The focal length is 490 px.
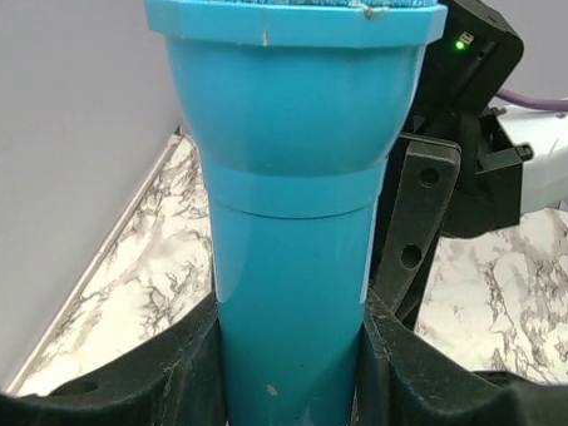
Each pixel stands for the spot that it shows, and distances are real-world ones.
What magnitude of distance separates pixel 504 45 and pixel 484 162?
0.068 meters

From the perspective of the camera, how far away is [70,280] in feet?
1.938

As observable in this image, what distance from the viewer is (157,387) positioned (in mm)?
74

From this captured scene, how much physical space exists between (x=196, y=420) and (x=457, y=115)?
236 millimetres

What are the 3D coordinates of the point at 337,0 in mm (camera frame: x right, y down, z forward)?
(8, -30, 70)

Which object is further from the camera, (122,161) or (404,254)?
(122,161)

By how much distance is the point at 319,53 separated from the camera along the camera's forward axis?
71 mm

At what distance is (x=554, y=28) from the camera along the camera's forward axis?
0.634 meters

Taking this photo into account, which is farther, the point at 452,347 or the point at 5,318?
the point at 452,347

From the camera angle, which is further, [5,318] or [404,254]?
[5,318]

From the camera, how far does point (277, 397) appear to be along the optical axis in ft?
0.351

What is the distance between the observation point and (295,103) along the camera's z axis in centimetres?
7.5

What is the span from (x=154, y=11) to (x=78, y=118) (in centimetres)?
52.8

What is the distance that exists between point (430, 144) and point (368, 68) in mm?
130

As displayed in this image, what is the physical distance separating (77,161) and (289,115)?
0.548m

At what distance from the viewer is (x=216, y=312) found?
117 mm

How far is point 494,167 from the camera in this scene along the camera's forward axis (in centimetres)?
28.5

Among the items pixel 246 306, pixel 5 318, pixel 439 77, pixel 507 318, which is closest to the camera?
pixel 246 306

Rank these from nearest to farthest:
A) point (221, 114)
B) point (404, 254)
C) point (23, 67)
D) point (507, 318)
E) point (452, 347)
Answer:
point (221, 114), point (404, 254), point (23, 67), point (452, 347), point (507, 318)

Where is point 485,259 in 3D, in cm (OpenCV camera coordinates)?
(28.4, 6.6, 67.0)

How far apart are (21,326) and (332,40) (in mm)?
552

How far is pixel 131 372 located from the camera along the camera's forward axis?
84 millimetres

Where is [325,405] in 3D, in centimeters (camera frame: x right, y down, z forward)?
(0.9, 4.4, 11.0)
